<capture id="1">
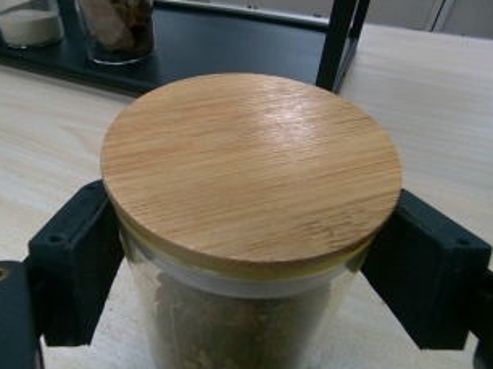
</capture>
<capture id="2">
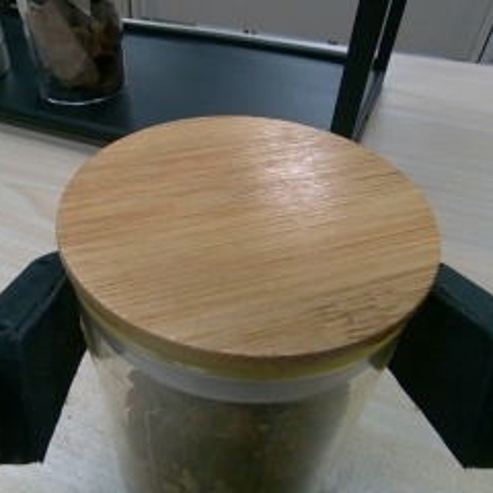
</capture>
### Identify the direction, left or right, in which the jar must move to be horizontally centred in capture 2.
right

